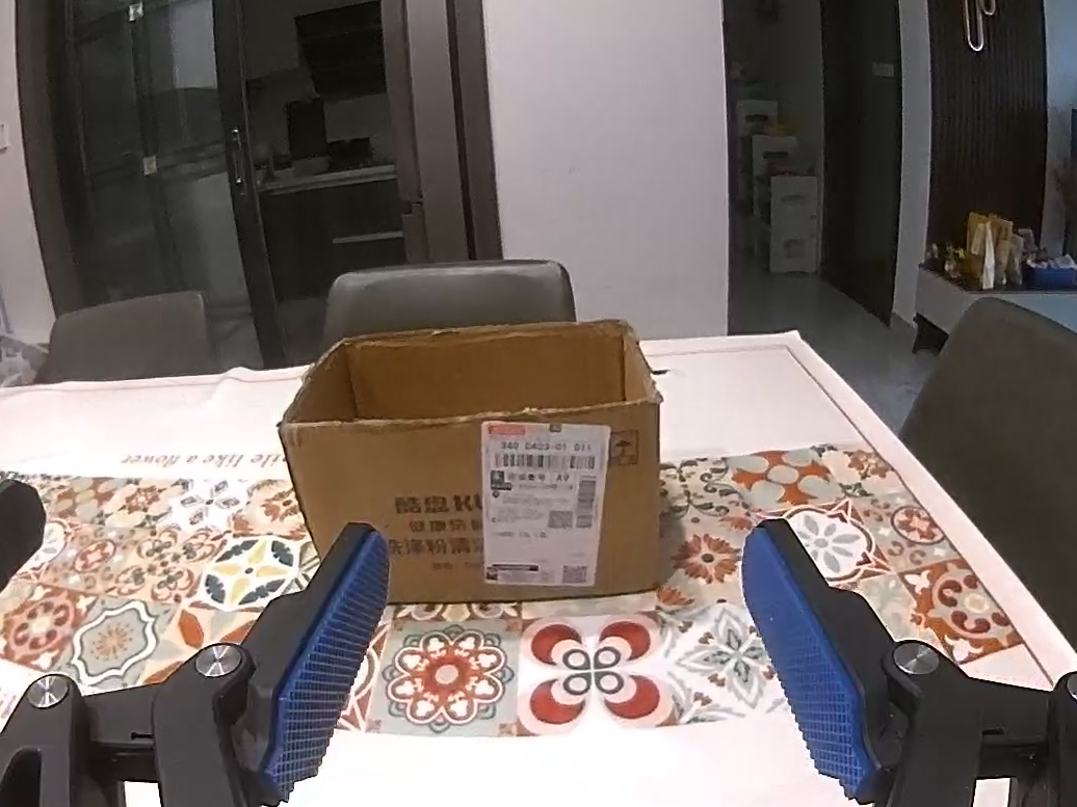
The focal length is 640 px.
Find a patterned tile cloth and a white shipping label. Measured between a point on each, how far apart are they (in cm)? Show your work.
Patterned tile cloth: at (147, 570), depth ≈ 44.4 cm
White shipping label: at (540, 472), depth ≈ 37.4 cm
Difference in the image plane ≈ 36.1 cm
Depth difference = 44.4 − 37.4 = 7.0 cm
Distance = √(difference in the image plane² + depth difference²) = √(36.1² + 7.0²) = 36.8 cm
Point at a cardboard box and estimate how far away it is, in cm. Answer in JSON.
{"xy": [384, 425], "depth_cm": 35.7}
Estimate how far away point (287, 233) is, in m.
3.474
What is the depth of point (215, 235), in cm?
170.7
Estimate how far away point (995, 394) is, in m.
0.517
